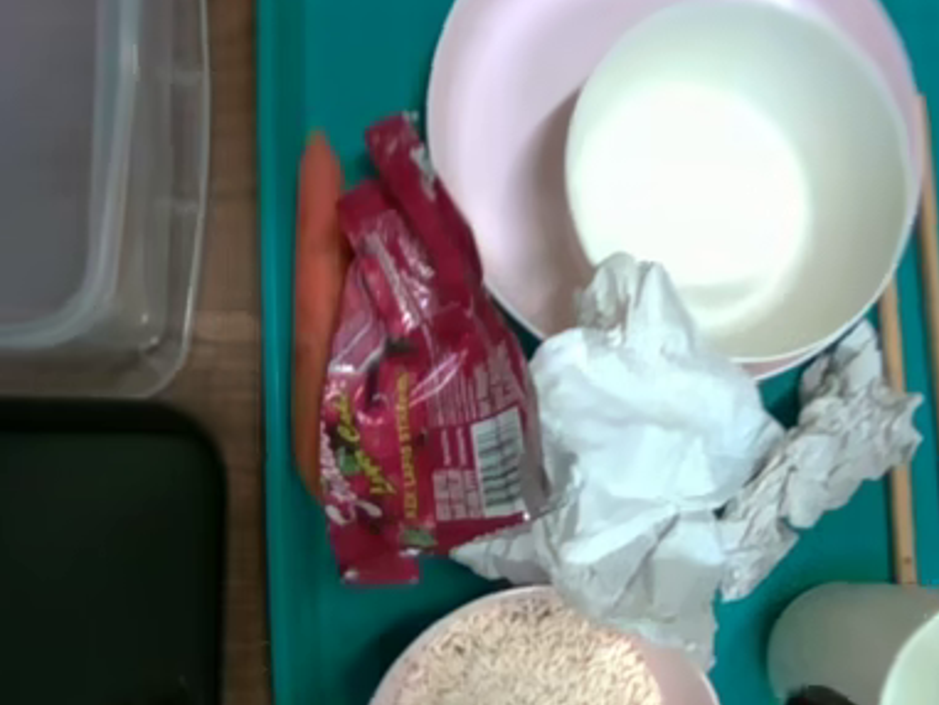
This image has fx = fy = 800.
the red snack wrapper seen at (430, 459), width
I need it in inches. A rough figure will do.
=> roughly 2 inches
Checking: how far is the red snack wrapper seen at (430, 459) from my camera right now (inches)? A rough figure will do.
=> I'd say 10 inches.
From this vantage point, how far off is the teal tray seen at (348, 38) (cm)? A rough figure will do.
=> Its depth is about 29 centimeters.
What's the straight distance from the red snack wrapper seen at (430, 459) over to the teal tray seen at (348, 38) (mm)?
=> Roughly 160 millimeters.
